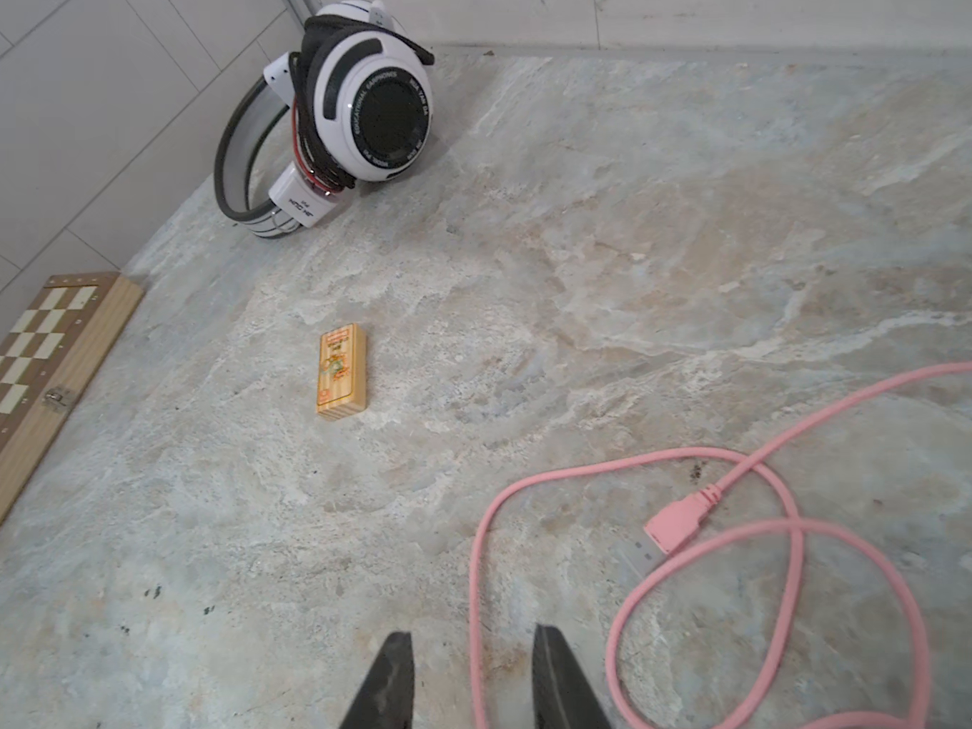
Going from the top of the image toward the bottom, which do you get to later: the small wooden block at (341,372) or the white headset? Format: JSON
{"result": "the small wooden block"}
If a wipe transition reveals the image starting from the left edge, is the gripper revealed before or after the white headset? Format: JSON
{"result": "after"}
